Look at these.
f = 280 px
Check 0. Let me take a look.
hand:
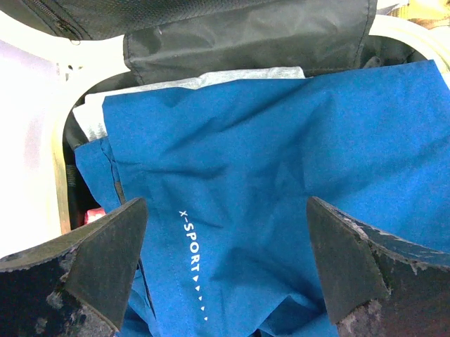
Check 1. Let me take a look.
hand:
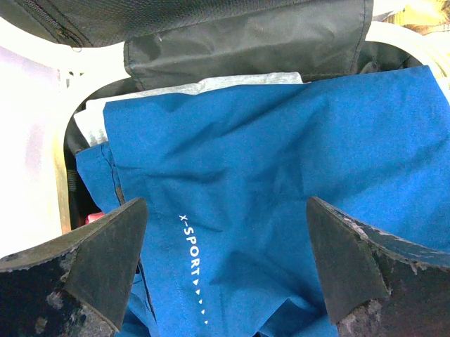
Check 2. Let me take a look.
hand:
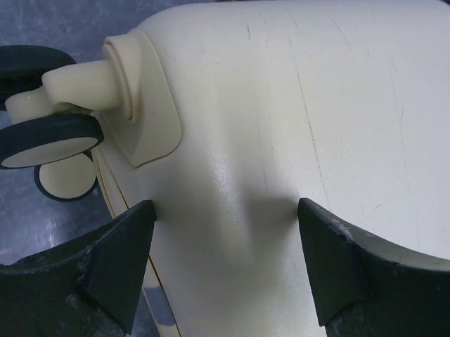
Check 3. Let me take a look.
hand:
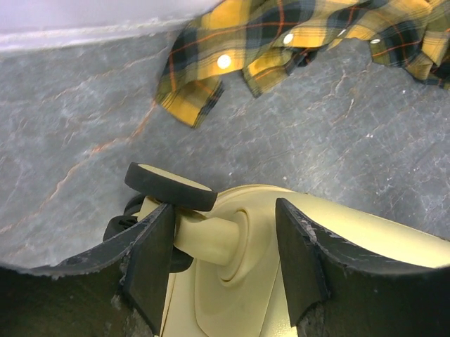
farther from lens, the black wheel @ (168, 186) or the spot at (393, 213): the spot at (393, 213)
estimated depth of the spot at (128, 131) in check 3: 32 cm
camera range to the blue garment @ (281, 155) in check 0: 25 cm
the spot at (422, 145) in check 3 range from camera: 46 cm
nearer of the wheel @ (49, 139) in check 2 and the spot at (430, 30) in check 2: the wheel @ (49, 139) in check 2
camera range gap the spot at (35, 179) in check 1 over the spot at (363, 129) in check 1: 13 cm
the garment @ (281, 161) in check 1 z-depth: 25 cm
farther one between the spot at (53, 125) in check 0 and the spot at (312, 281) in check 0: the spot at (53, 125) in check 0
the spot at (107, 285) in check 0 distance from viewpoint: 10 cm
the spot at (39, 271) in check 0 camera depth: 6 cm
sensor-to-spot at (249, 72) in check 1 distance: 30 cm
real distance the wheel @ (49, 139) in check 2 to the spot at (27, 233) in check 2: 20 cm
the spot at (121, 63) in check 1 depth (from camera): 28 cm
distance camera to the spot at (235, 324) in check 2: 14 cm
